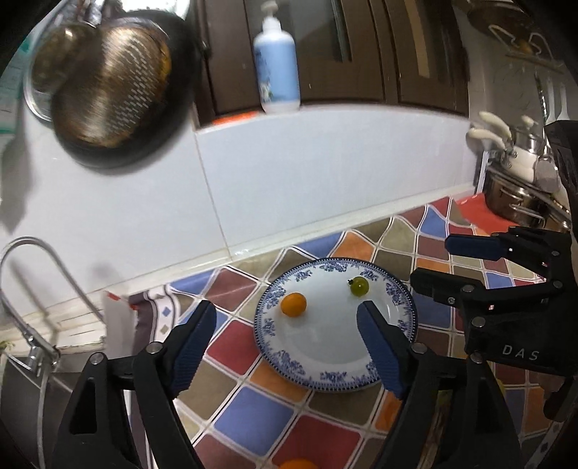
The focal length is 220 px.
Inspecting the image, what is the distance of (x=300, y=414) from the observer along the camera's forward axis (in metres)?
0.186

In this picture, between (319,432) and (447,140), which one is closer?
(319,432)

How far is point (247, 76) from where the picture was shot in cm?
27.7

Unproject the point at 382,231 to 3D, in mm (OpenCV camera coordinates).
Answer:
(181, -26, 393)

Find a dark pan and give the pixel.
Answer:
(119, 90)

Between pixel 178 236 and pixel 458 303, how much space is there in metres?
0.346

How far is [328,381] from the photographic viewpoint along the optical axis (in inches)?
8.08

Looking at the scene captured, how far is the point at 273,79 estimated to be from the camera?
0.808ft

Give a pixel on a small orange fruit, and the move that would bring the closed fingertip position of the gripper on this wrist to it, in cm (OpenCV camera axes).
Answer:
(293, 304), offset (1.0, 4.5, 15.9)

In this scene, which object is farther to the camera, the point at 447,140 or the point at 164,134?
the point at 447,140

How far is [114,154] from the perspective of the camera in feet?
0.643

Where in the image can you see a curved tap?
(39, 347)

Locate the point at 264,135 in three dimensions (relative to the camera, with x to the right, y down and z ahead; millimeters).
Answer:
(-30, -151, 280)

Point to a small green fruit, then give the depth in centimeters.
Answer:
[359,286], 30.0 centimeters

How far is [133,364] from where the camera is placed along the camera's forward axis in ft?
0.196

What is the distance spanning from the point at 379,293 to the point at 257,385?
211 mm

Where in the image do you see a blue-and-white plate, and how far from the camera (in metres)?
(325, 361), 0.233 metres

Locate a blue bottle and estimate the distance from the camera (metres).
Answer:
(276, 65), 0.233 metres

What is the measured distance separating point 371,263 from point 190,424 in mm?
349

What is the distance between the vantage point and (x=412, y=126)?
0.339 m

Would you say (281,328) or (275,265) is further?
(275,265)

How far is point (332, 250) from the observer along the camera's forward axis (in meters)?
0.376

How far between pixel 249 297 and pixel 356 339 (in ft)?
0.578
